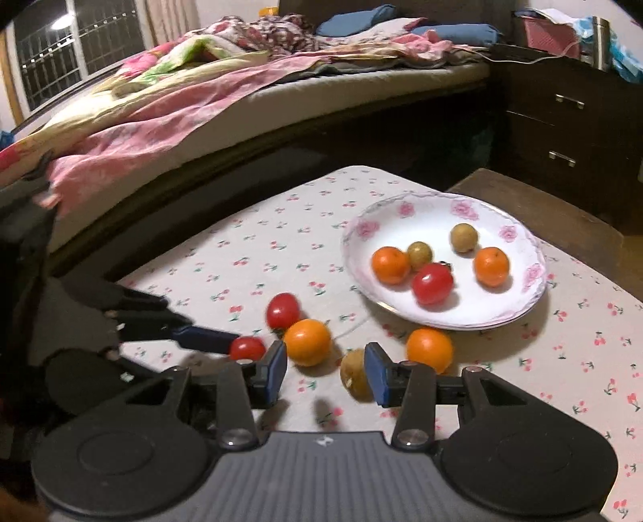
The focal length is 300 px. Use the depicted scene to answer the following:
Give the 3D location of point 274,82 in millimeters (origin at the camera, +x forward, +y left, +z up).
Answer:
(373, 74, 296)

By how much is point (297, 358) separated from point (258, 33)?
0.74m

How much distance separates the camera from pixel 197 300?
276 mm

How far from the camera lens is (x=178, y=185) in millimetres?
342

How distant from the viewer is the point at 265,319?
0.759 ft

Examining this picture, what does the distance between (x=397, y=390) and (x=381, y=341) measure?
0.392 feet

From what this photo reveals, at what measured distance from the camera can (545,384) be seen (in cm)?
16.3

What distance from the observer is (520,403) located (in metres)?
0.06

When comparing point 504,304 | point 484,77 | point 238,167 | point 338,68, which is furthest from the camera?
point 484,77

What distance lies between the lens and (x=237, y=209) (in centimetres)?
40.1

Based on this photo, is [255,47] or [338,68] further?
[255,47]

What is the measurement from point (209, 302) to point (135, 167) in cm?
18.0

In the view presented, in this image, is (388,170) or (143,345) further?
(388,170)

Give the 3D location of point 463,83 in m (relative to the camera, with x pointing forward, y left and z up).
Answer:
(0.626, -0.385, 0.541)

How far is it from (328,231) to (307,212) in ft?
0.17

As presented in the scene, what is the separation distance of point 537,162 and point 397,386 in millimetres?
1028

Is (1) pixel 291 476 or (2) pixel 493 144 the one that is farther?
(2) pixel 493 144

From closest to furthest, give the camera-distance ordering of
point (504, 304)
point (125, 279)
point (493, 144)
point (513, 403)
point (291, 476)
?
1. point (291, 476)
2. point (513, 403)
3. point (504, 304)
4. point (125, 279)
5. point (493, 144)

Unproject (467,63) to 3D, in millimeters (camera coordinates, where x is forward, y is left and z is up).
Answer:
(614, -409, 617)

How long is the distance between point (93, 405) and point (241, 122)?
1.228 feet

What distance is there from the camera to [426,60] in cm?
52.8

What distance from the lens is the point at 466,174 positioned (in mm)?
845

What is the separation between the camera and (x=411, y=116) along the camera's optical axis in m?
0.57
